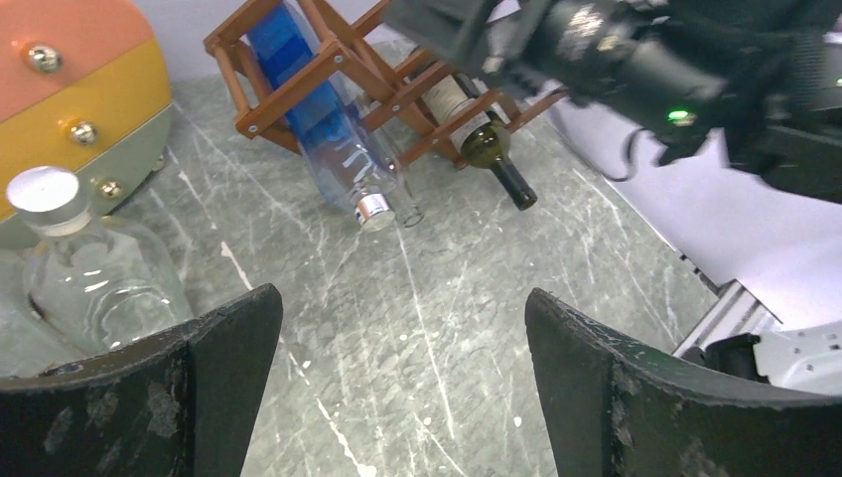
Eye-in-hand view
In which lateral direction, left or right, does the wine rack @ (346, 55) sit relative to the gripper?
Left
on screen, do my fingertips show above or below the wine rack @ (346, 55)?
Below
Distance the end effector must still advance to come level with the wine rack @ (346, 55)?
289 millimetres
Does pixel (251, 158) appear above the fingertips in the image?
Yes
